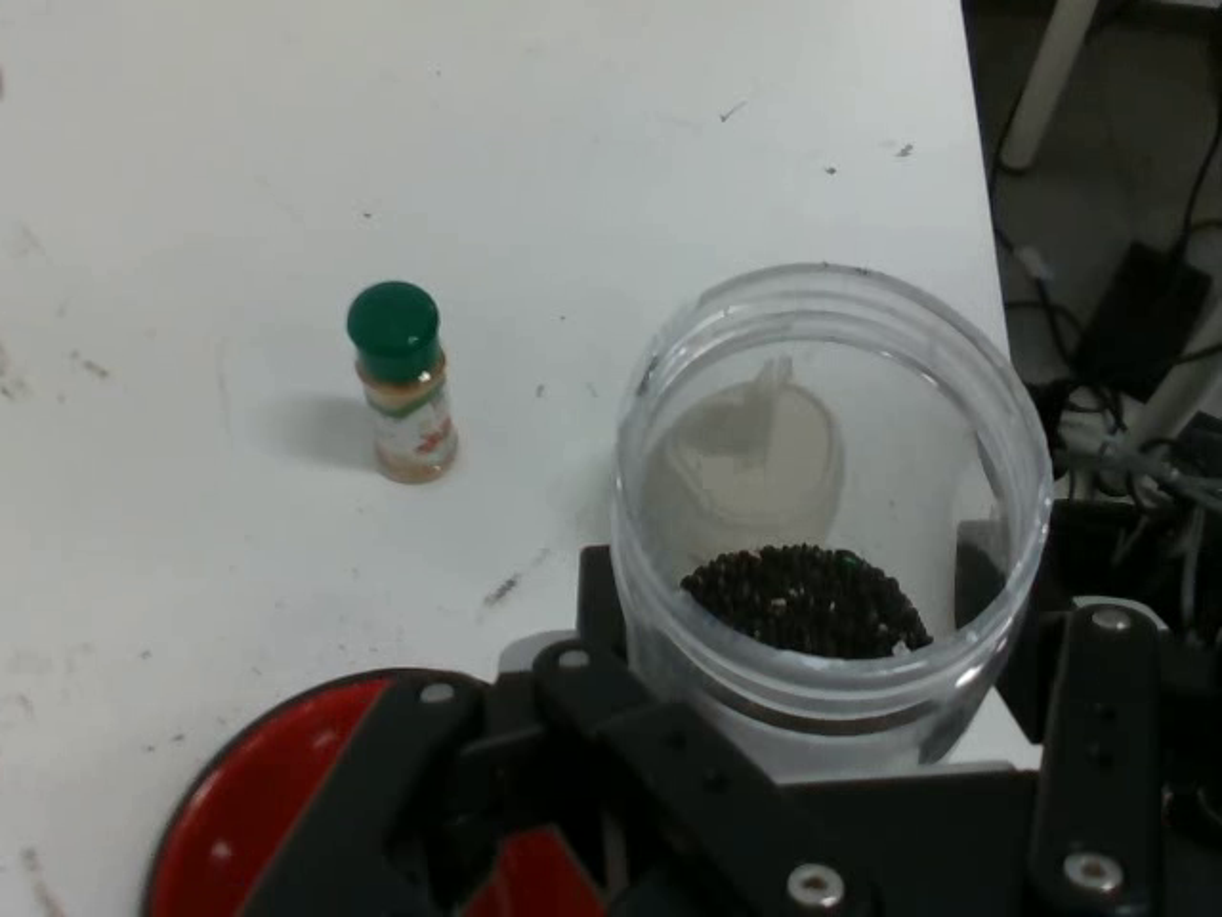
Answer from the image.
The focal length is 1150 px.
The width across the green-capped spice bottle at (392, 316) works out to 0.03 m.
